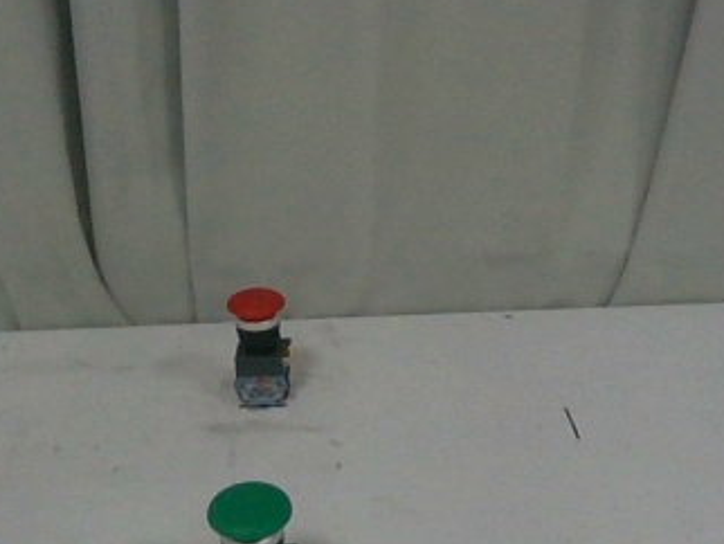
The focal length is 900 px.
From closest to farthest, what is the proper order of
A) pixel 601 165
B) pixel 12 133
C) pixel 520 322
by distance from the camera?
pixel 12 133, pixel 601 165, pixel 520 322

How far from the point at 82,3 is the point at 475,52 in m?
0.256

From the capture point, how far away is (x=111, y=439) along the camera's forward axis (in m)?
0.578

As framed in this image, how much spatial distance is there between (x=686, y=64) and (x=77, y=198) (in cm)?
43.6

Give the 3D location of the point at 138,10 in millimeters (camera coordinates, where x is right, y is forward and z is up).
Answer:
(-143, 590, 166)

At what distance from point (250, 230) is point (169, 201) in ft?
0.205

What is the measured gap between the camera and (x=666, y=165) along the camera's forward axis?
0.660m

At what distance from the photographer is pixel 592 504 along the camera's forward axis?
51.0 centimetres

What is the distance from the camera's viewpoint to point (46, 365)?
2.188 ft

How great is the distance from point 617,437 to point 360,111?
0.279m

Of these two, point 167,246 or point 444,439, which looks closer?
point 444,439

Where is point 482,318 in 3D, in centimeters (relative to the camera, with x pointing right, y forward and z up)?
(9.6, 72.4, -3.8)

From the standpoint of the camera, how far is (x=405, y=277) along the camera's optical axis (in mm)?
708

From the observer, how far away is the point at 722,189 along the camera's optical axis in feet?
2.220

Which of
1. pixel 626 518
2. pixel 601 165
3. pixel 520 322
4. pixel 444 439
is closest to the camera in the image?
pixel 626 518

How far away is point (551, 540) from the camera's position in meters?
0.481

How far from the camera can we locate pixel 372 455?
0.558 metres

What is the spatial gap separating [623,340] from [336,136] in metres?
0.268

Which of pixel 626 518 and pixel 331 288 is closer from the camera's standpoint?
pixel 626 518

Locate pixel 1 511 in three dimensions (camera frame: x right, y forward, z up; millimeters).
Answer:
(-214, 512, -141)

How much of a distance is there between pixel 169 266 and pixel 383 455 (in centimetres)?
24.1

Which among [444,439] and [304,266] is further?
[304,266]

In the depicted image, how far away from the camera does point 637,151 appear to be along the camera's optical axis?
664 mm
